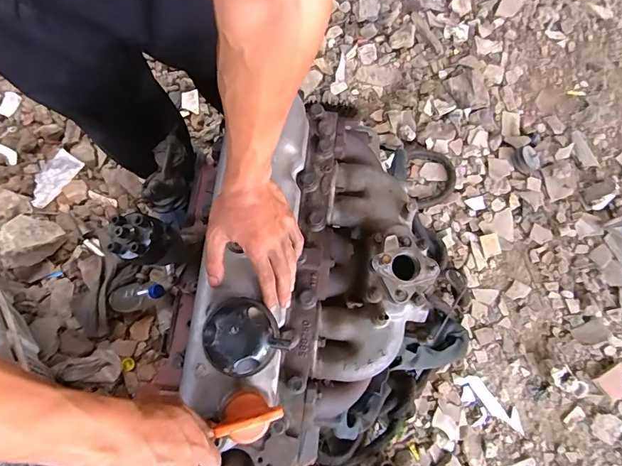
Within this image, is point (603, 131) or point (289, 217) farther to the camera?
point (603, 131)

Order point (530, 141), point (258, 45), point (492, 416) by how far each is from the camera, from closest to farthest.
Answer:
1. point (258, 45)
2. point (492, 416)
3. point (530, 141)

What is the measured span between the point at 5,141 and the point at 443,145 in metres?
1.339

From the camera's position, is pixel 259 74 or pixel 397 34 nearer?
pixel 259 74

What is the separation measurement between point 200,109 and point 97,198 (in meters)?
0.410

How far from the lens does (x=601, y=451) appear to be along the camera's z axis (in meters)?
1.061

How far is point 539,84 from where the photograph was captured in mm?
1401

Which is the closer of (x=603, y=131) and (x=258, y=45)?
(x=258, y=45)

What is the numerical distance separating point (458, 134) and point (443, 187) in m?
0.192

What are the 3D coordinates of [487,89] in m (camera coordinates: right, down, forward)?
(0.562, -0.460, 1.354)

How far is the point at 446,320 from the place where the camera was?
1.122 metres

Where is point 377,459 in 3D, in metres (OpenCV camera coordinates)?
(0.153, 0.527, 1.014)

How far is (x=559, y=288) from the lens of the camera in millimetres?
1176

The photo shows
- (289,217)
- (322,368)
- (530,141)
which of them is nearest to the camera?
(289,217)

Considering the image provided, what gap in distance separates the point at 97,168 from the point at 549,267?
1.331 meters

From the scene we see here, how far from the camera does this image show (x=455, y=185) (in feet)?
4.116

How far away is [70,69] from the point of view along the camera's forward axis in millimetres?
650

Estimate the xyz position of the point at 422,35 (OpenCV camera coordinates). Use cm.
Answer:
(37.7, -66.9, 142.6)

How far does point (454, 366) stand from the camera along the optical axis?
1.101 meters

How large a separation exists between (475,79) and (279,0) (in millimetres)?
1265

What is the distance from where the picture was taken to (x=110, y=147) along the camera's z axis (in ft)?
2.820

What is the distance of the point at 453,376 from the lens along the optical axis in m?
1.091

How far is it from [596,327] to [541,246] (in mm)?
243
